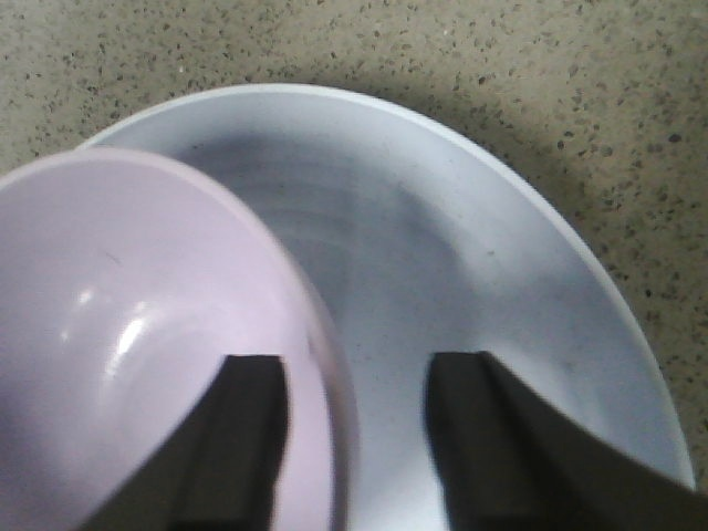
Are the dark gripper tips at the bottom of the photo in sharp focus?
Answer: No, they look blurry.
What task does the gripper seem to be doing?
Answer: Handling a bowl at a plate, either placing it or picking it up.
Tell me how far into the scene the pale blue plate at x=465, y=254 sits, measured from the camera. Answer in a sentence.
Answer: It's 5.9 inches away.
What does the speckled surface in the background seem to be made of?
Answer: It looks like speckled stone or polished concrete with small dark flecks.
